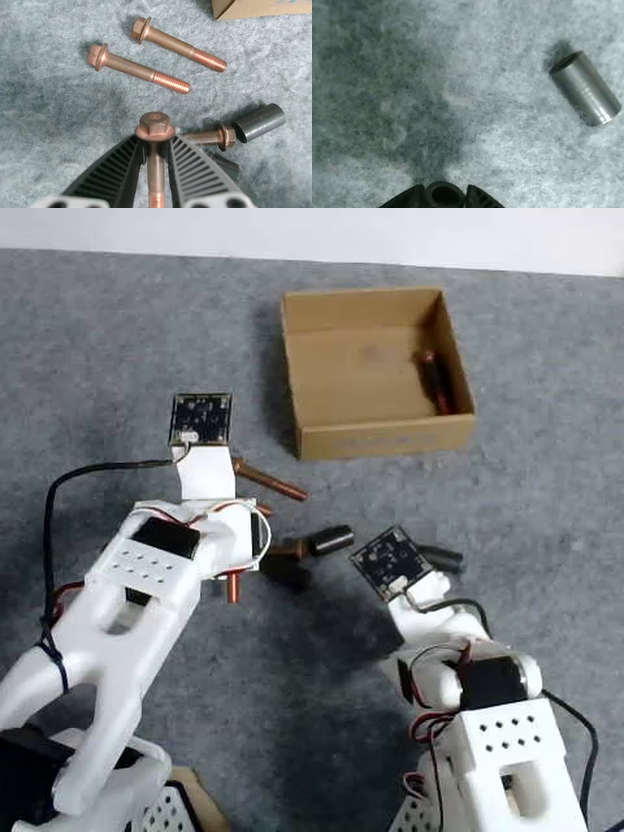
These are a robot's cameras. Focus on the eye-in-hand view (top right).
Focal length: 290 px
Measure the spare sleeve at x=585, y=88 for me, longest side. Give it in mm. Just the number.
37
